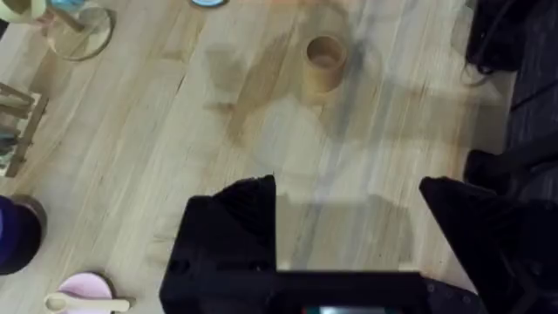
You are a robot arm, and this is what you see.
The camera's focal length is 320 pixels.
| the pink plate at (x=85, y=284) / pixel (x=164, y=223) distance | 0.12 metres. |
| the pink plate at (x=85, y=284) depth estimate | 0.40 metres. |
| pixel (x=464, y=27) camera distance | 0.46 metres. |
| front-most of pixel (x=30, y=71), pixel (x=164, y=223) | Pixel (x=164, y=223). |
